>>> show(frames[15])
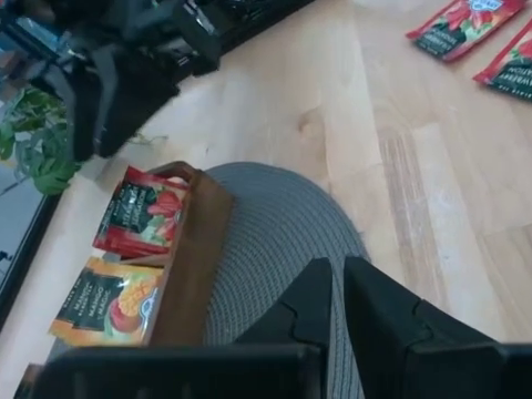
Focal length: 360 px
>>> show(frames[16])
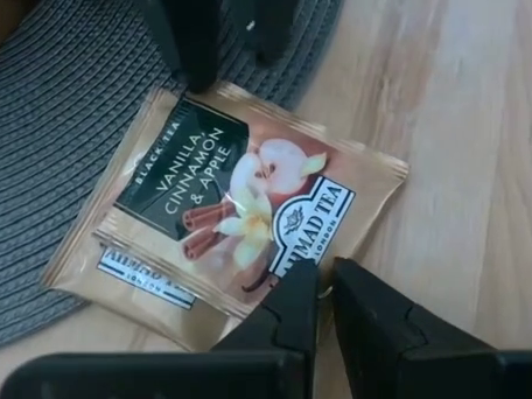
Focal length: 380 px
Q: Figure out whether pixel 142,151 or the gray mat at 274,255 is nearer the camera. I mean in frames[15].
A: The gray mat at 274,255.
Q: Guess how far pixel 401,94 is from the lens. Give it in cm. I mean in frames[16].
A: 10.6 cm.
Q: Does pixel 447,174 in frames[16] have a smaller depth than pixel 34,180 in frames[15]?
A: Yes.
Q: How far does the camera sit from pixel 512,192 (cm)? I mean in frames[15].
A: 20.7 cm.
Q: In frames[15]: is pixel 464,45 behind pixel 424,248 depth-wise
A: Yes.
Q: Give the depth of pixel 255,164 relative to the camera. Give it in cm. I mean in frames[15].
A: 37.1 cm.
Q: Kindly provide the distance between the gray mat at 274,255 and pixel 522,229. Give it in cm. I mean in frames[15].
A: 17.6 cm.
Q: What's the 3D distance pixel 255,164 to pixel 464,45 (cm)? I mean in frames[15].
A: 21.6 cm.
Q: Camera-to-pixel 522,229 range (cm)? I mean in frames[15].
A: 19.4 cm.
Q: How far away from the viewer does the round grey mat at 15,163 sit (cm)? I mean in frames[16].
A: 13.4 cm.
